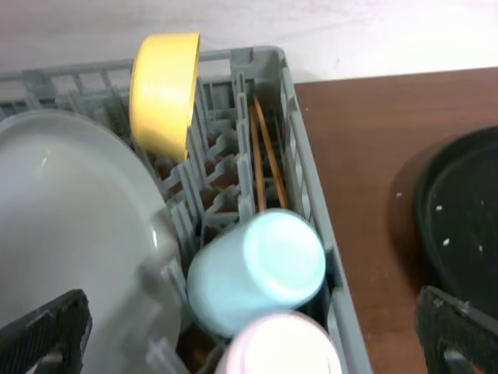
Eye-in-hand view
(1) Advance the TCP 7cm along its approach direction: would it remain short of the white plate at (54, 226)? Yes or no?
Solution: yes
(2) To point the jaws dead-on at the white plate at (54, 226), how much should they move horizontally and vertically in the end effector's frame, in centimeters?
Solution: 12.2cm to the left / 3.9cm down
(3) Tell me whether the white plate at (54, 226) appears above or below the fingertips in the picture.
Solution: above
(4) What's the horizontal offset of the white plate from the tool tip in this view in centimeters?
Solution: 12.2cm to the left
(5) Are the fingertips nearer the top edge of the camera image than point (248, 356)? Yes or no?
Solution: yes
